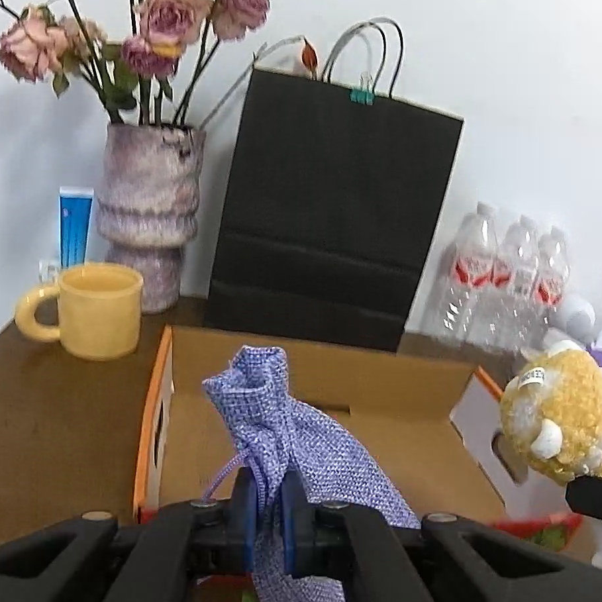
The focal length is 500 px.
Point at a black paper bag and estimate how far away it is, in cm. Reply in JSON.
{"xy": [338, 185], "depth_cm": 54.3}
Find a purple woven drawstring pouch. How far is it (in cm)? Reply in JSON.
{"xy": [279, 433], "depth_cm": 14.7}
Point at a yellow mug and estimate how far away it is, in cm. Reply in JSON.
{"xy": [99, 299], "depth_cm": 48.1}
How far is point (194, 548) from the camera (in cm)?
8.9
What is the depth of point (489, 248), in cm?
66.1
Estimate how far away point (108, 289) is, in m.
0.552
